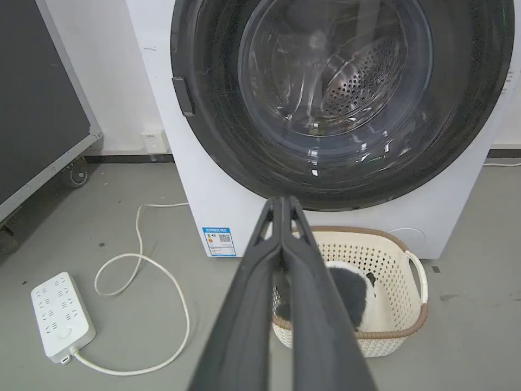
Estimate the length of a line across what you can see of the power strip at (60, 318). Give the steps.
Physical size ≈ 10.6 cm
Opposite edges: (39, 328), (85, 308)
Size in pixels = √((85 − 39)² + (328 − 308)²) = 50 px
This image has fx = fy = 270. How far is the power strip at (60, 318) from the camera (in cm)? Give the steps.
Distance = focal length × physical size ÷ size in pixels = 270 × 10.6 ÷ 50 = 57.2 cm
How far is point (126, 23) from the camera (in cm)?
87.2
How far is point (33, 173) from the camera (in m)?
0.836
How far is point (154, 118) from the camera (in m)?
1.089
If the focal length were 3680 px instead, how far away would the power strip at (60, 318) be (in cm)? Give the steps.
Distance = focal length × physical size ÷ size in pixels = 3680 × 10.6 ÷ 50 = 780.2 cm
